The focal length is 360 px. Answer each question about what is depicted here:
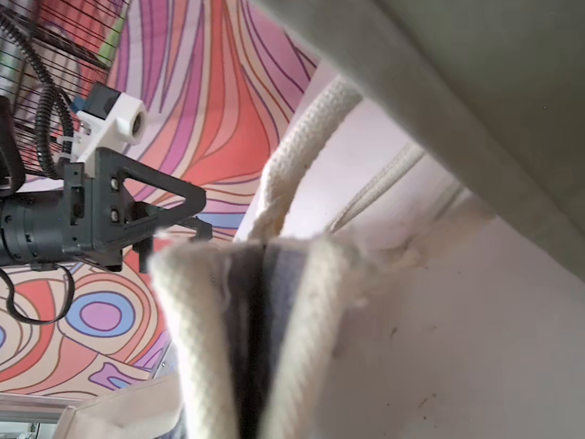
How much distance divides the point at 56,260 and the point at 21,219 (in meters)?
0.039

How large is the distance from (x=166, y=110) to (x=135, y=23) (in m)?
0.110

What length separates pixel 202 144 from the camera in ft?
1.881

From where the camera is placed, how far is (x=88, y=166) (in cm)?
26.7

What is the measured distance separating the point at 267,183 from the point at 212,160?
20.72 inches

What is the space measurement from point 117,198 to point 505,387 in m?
0.289

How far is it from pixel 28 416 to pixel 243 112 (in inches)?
25.25

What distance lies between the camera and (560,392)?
0.229 meters

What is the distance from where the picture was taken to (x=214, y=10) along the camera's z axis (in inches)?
20.21

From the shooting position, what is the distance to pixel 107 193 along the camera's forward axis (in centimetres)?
23.6

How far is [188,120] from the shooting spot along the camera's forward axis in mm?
550

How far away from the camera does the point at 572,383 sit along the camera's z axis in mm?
227

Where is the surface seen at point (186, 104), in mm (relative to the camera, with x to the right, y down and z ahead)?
(-164, -161, 540)

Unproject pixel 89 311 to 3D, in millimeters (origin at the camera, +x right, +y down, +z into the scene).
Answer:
(-365, 152, 591)

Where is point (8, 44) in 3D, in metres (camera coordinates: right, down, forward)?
(-0.334, -0.192, 0.394)

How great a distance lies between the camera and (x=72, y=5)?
1.367 ft

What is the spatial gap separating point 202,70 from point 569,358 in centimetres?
51.1

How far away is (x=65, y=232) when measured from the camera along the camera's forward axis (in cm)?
24.1
